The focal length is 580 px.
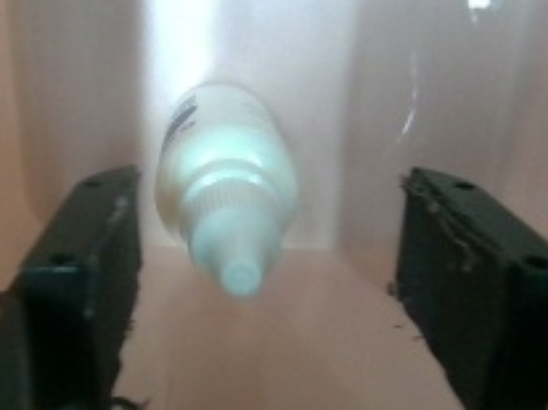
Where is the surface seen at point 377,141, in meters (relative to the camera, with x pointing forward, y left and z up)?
(0.174, -0.030, 0.019)

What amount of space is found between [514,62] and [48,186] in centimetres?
14.0

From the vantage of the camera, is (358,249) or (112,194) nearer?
(112,194)

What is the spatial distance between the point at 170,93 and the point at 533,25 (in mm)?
102

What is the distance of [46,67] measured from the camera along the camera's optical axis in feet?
0.506

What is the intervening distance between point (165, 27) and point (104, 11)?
0.017 meters

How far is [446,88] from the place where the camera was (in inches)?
6.65

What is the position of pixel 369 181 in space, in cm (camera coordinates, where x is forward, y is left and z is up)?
(17.9, -2.8, 0.7)

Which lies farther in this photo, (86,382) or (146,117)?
(146,117)

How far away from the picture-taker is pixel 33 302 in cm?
7.2

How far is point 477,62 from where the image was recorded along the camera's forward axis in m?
0.167

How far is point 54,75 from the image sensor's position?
15.5 centimetres

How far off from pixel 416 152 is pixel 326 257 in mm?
43

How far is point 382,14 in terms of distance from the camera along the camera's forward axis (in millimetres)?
159

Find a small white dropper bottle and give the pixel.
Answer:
(223, 170)

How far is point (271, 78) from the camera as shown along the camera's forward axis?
0.533 feet

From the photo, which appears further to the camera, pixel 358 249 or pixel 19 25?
pixel 358 249

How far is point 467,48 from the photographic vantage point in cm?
16.5
